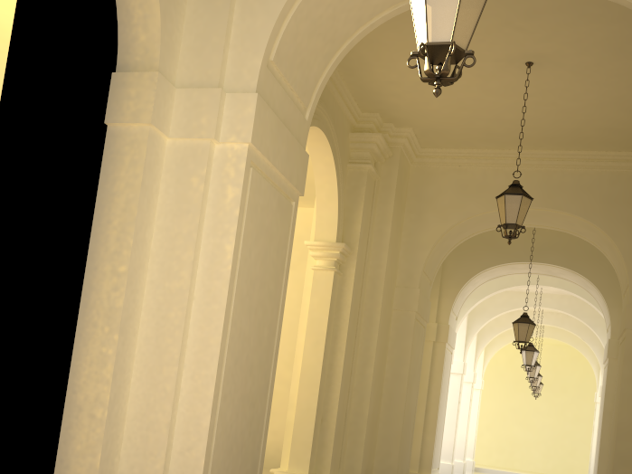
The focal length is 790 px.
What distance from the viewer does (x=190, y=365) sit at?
636 cm

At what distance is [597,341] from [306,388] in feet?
67.3

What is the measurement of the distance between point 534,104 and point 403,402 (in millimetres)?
5504

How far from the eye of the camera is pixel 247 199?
6.75 m

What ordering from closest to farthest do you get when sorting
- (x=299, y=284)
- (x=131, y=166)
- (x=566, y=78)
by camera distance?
(x=131, y=166) < (x=566, y=78) < (x=299, y=284)

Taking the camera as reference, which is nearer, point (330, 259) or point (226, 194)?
point (226, 194)

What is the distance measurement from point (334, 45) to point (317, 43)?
0.32m

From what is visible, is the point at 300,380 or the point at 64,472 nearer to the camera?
the point at 64,472

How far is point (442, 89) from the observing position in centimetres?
1255

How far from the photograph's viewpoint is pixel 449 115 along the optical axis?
13.5 m

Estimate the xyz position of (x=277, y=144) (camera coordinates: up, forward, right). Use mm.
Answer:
(812, 7239, -349)

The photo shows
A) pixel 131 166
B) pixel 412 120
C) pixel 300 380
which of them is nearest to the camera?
pixel 131 166

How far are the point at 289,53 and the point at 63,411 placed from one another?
366cm

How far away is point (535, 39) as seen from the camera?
10.8 meters

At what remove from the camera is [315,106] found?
816 cm

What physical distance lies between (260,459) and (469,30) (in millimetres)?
4415

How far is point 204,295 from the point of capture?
255 inches

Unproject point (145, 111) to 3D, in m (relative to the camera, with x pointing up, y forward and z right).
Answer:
(0.99, 6.53, -1.38)

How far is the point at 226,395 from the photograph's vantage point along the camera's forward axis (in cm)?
648

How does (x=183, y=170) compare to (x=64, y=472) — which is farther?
(x=183, y=170)

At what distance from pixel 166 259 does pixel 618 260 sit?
10.2m

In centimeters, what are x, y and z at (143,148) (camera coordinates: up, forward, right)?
(70, 651, -139)

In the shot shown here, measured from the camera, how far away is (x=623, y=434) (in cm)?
1305
